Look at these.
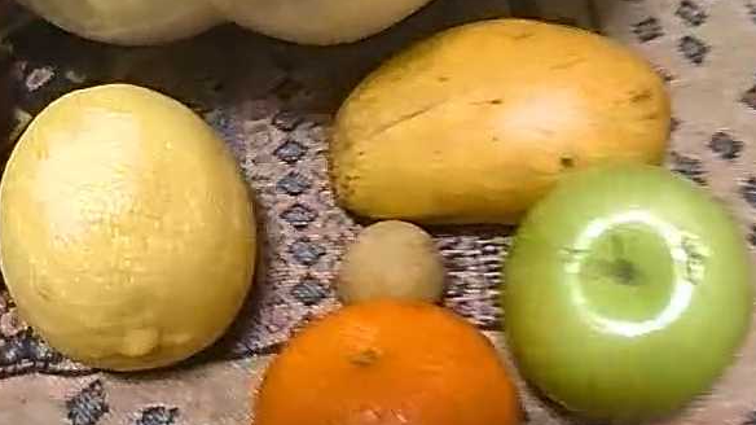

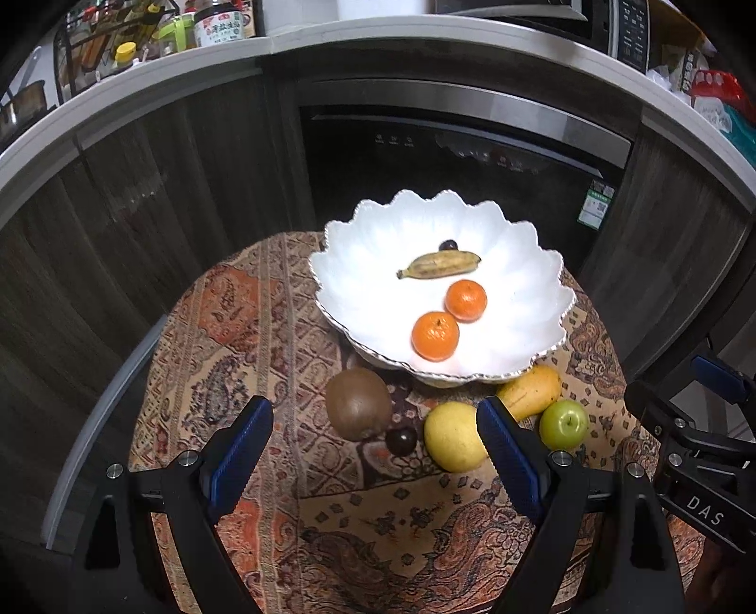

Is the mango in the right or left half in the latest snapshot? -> Right
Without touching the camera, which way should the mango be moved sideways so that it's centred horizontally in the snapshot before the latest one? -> Left
